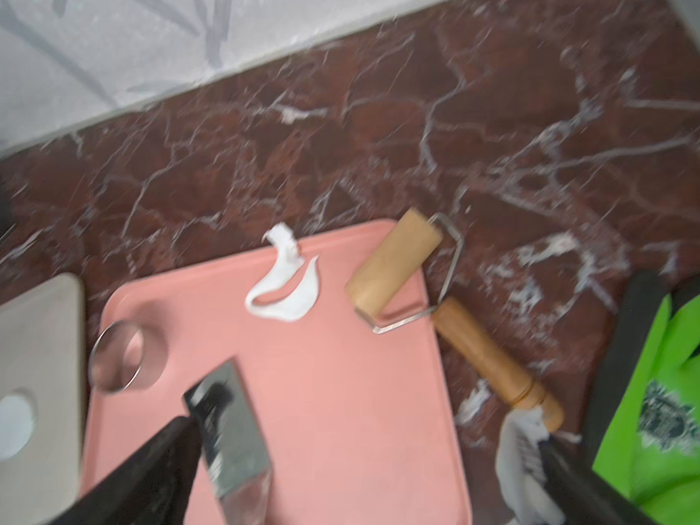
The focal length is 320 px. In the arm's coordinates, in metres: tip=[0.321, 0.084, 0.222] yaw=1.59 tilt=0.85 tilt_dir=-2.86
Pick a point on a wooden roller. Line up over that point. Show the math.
Wooden roller: at (392, 266)
Spot straight below the gripper: (418, 391)
Offset right in the image ≈ -0.013 m
Offset up in the image ≈ 0.096 m
Image right, in the arm's axes = (cos(yaw), sin(yaw)) = (cos(1.59), sin(1.59)) = (-0.019, 1.000)
Image up, in the arm's axes = (-sin(yaw), cos(yaw)) = (-1.000, -0.019)
Move = offset right × image right + offset up × image up = -0.013 × (-0.019, 1.000) + 0.096 × (-1.000, -0.019) = (-0.096, -0.015) m
Target = tip + move = (0.321, 0.084) + (-0.096, -0.015) = (0.225, 0.069) m
Distance to move = √((-0.096)² + (-0.015)²) = 0.097 m
Already lined up (within 0.02 m)? 0.097 ≥ 0.02, so no
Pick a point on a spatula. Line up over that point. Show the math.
Spatula: at (232, 424)
Spot straight below the gripper: (418, 391)
Offset right in the image ≈ -0.184 m
Offset up in the image ≈ -0.032 m
Image right, in the arm's axes = (cos(yaw), sin(yaw)) = (cos(1.59), sin(1.59)) = (-0.019, 1.000)
Image up, in the arm's axes = (-sin(yaw), cos(yaw)) = (-1.000, -0.019)
Move = offset right × image right + offset up × image up = -0.184 × (-0.019, 1.000) + (-0.032) × (-1.000, -0.019) = (0.035, -0.183) m
Target = tip + move = (0.321, 0.084) + (0.035, -0.183) = (0.356, -0.099) m
Distance to move = √(0.035² + (-0.183)²) = 0.186 m
Already lined up (within 0.02 m)? 0.186 ≥ 0.02, so no
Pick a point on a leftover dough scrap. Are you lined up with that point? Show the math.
Leftover dough scrap: at (300, 297)
Spot straight below the gripper: (418, 391)
Offset right in the image ≈ -0.116 m
Offset up in the image ≈ 0.081 m
Image right, in the arm's axes = (cos(yaw), sin(yaw)) = (cos(1.59), sin(1.59)) = (-0.019, 1.000)
Image up, in the arm's axes = (-sin(yaw), cos(yaw)) = (-1.000, -0.019)
Move = offset right × image right + offset up × image up = -0.116 × (-0.019, 1.000) + 0.081 × (-1.000, -0.019) = (-0.079, -0.118) m
Target = tip + move = (0.321, 0.084) + (-0.079, -0.118) = (0.242, -0.034) m
Distance to move = √((-0.079)² + (-0.118)²) = 0.142 m
Lined up (within 0.02 m)? 0.142 ≥ 0.02, so no
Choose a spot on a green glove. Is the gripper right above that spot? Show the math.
Green glove: at (696, 393)
Spot straight below the gripper: (418, 391)
Offset right in the image ≈ 0.194 m
Offset up in the image ≈ 0.004 m
Image right, in the arm's axes = (cos(yaw), sin(yaw)) = (cos(1.59), sin(1.59)) = (-0.019, 1.000)
Image up, in the arm's axes = (-sin(yaw), cos(yaw)) = (-1.000, -0.019)
Move = offset right × image right + offset up × image up = 0.194 × (-0.019, 1.000) + 0.004 × (-1.000, -0.019) = (-0.008, 0.194) m
Target = tip + move = (0.321, 0.084) + (-0.008, 0.194) = (0.313, 0.278) m
Distance to move = √((-0.008)² + 0.194²) = 0.194 m
Lined up (within 0.02 m)? 0.194 ≥ 0.02, so no
